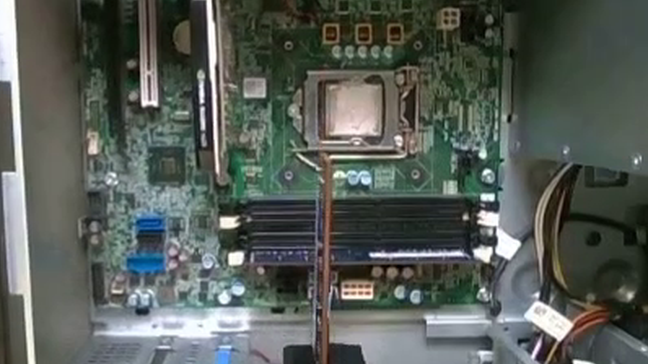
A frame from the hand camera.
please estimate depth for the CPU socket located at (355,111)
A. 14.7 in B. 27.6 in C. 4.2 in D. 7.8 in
A. 14.7 in
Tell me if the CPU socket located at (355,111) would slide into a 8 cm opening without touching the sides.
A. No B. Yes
B. Yes
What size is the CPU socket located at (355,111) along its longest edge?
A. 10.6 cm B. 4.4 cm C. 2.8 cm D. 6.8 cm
D. 6.8 cm
